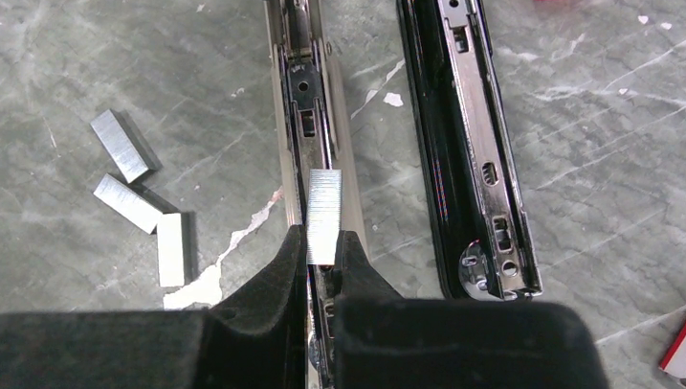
Which is farther out, the staple strip located at column 323, row 206 or the worktop located at column 49, row 57?
The worktop
how far away is the stapler located at column 302, row 84 from the camera in this shot
17.1 centimeters
Tell me the distance from the viewpoint to point column 371, row 108.
19.5 centimeters
